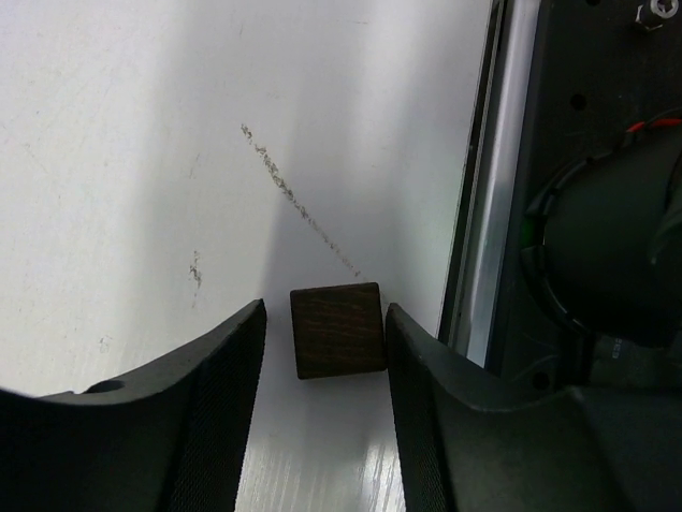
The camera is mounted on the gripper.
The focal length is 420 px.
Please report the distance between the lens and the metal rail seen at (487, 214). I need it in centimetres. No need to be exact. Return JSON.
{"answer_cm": 15}

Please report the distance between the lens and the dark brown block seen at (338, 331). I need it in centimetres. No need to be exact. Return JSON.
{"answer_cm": 14}

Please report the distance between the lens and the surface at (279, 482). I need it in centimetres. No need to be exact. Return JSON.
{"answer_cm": 15}

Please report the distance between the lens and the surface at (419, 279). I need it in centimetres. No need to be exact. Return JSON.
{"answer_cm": 16}

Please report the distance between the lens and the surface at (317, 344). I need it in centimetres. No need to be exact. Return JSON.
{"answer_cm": 14}

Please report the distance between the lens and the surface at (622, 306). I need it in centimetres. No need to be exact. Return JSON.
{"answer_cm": 11}

